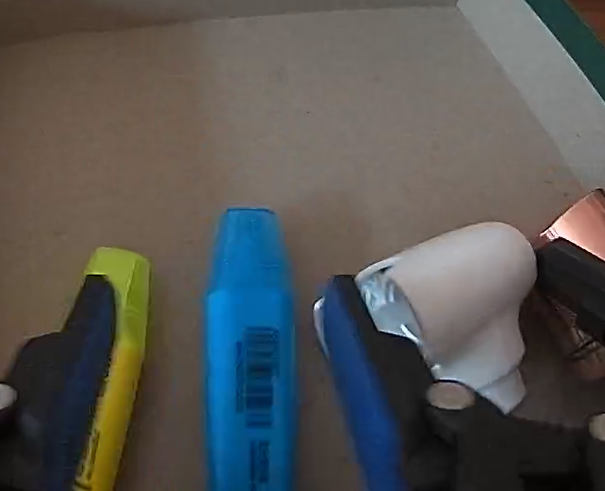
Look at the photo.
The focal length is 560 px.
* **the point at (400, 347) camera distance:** 9.8 centimetres
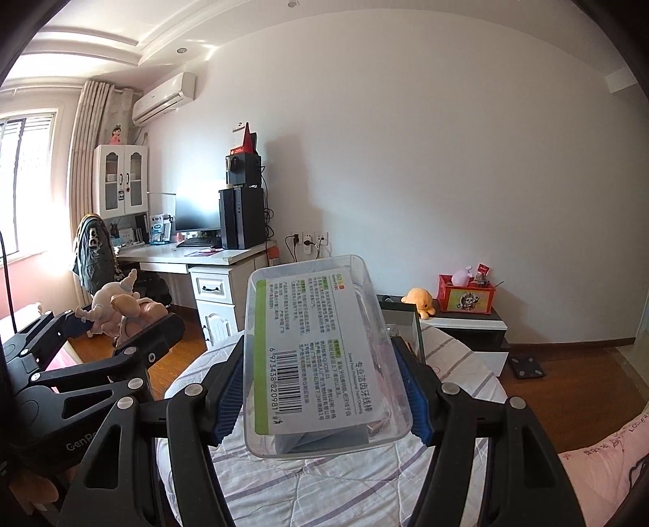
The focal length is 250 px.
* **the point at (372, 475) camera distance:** 20.9 centimetres
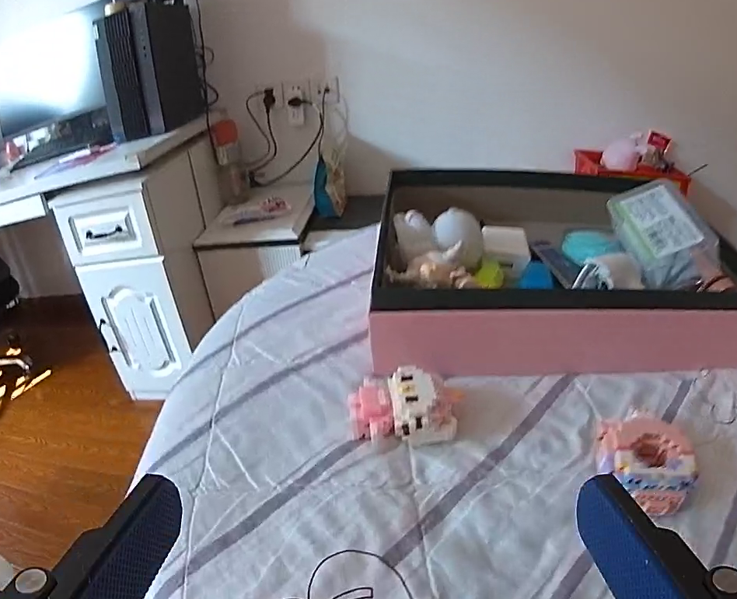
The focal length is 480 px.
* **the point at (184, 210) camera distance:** 116.3 centimetres
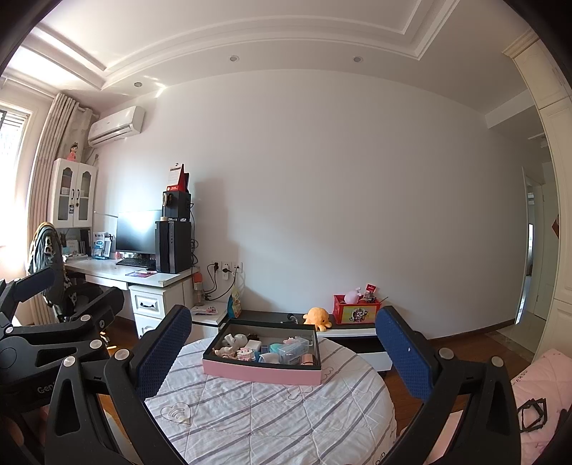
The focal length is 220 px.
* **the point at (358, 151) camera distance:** 161.4 centimetres
